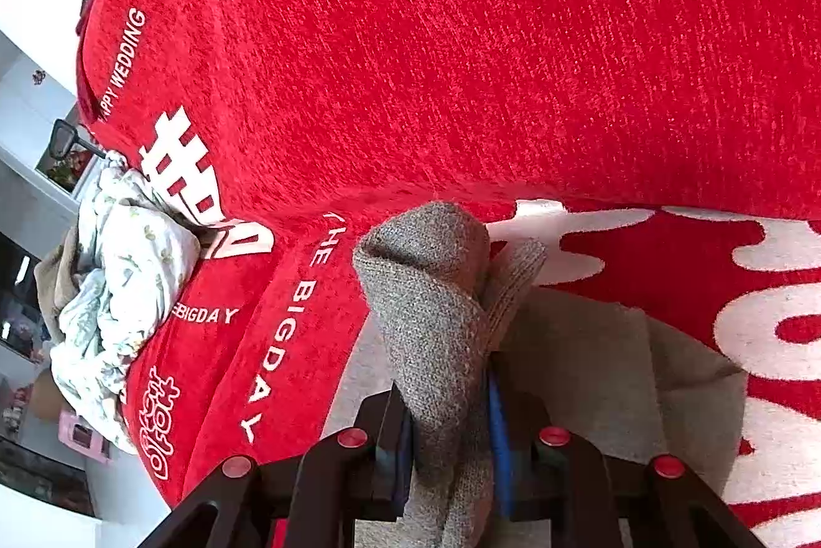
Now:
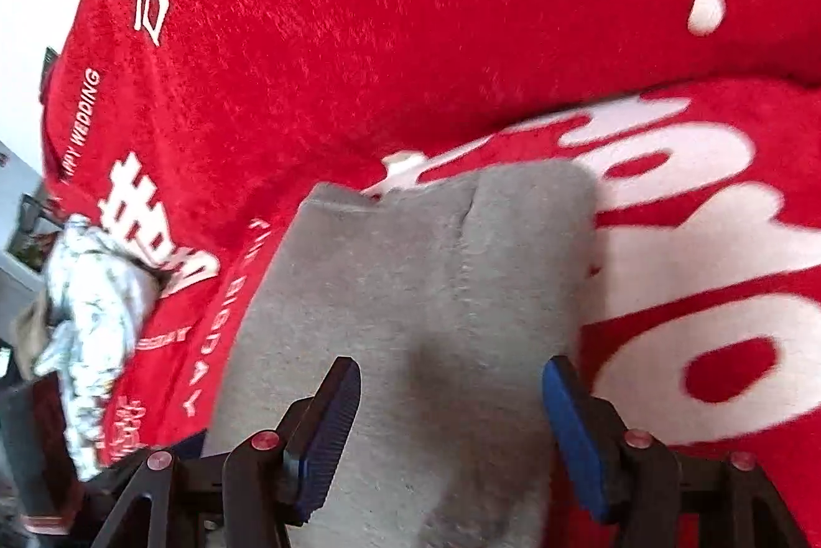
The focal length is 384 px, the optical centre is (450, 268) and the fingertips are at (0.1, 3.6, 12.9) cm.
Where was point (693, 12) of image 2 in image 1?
out of view
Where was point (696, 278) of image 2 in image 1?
[818, 477]
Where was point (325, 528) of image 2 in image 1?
out of view
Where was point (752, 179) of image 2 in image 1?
out of view
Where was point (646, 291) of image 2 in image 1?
[781, 482]
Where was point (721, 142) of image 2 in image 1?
out of view
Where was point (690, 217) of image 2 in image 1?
out of view
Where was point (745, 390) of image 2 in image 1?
out of view
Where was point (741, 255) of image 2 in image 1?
out of view
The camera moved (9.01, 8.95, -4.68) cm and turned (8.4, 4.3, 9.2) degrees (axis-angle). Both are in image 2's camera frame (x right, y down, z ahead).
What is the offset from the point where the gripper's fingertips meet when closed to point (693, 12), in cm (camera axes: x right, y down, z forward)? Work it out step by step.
Same point in image 1: out of view, so can't triangulate
Depth by eye ≈ 16.8 cm
Right of the camera ≈ 15.7 cm
Down from the camera ≈ -16.5 cm
From the fingertips = (right, down, depth) − fingertips = (15.7, -16.5, 16.8) − (0.1, 3.6, 12.9) = (15.6, -20.1, 3.9) cm
Between the fingers? no
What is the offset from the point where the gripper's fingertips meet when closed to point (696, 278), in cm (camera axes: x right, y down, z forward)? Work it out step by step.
Same point in image 1: (818, 477)
Lens distortion: too large to triangulate
Depth by eye ≈ 15.1 cm
Right of the camera ≈ 11.4 cm
Down from the camera ≈ 0.5 cm
From the fingertips = (right, down, depth) − fingertips = (11.4, 0.5, 15.1) − (0.1, 3.6, 12.9) = (11.3, -3.1, 2.2) cm
Between the fingers? no
